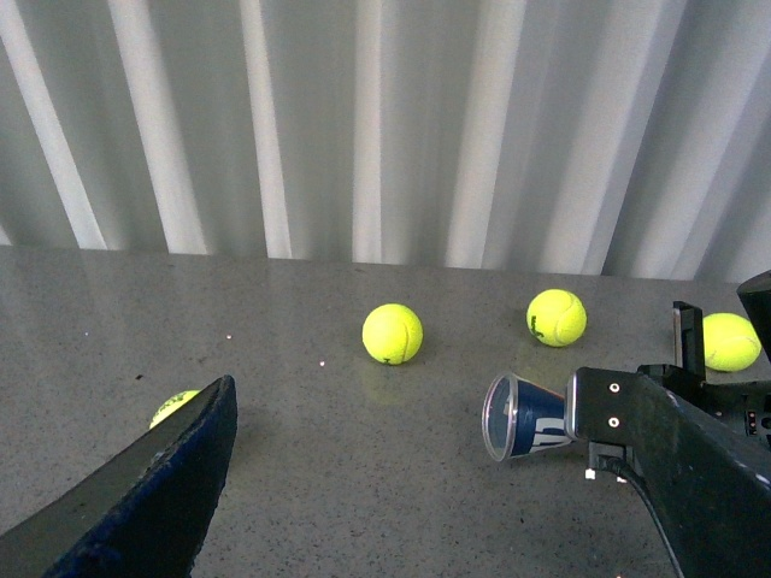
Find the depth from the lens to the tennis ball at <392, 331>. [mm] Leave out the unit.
522
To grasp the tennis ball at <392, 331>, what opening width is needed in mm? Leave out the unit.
66
